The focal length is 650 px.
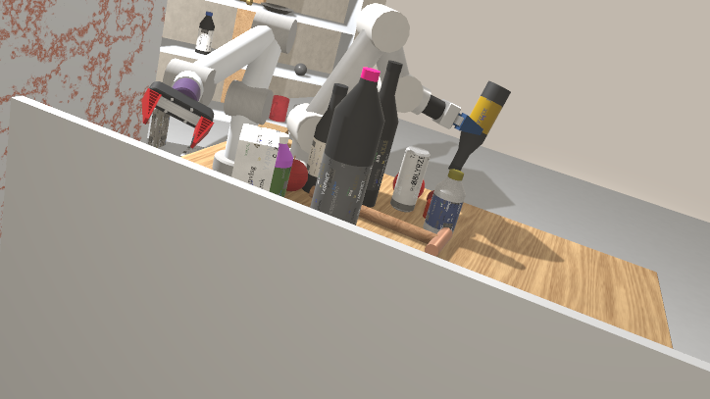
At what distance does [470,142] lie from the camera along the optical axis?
156.7 cm

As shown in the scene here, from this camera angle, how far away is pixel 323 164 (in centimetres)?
112.2

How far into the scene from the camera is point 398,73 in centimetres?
128.5

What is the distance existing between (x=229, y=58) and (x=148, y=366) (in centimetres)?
59.2

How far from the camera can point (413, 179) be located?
136.7 cm

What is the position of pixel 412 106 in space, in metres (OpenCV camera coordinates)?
(0.132, -0.214, 1.499)

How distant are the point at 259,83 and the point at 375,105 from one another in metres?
0.316

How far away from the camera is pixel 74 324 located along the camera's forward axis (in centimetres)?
98.1

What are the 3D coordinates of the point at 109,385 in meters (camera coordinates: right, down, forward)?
(-0.372, 0.282, 0.988)

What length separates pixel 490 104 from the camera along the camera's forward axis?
154.5 centimetres

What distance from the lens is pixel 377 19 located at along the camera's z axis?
4.372 feet

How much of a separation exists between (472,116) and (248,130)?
66.8 cm

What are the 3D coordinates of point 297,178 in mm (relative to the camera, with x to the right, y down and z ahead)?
(-115, -42, 1308)

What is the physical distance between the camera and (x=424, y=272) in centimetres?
76.1

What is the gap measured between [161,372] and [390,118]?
648mm

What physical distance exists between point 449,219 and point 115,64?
914mm

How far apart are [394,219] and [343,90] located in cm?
27.3

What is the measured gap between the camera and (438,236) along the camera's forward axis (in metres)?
1.248
